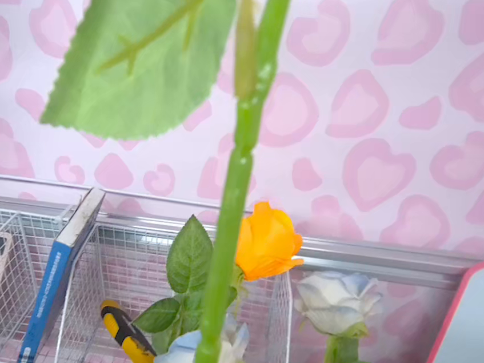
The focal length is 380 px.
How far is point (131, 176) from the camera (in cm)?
47.8
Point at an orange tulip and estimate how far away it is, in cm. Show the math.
Pixel: (269, 244)
Endpoints: (251, 214), (280, 273)
Span in pixels = sqrt((280 - 251)^2 + (273 - 214)^2) = 66 px
True span: about 5.3 cm
Depth = focal length * true span / span in pixels = 380 * 5.3 / 66 = 30.5 cm
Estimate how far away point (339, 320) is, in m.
0.326
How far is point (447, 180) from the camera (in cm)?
41.8
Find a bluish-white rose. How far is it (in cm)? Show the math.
Pixel: (338, 299)
Endpoints: (298, 301), (376, 306)
Span in pixels = sqrt((376 - 298)^2 + (306 - 301)^2) = 78 px
True span: about 6.6 cm
Depth = focal length * true span / span in pixels = 380 * 6.6 / 78 = 32.2 cm
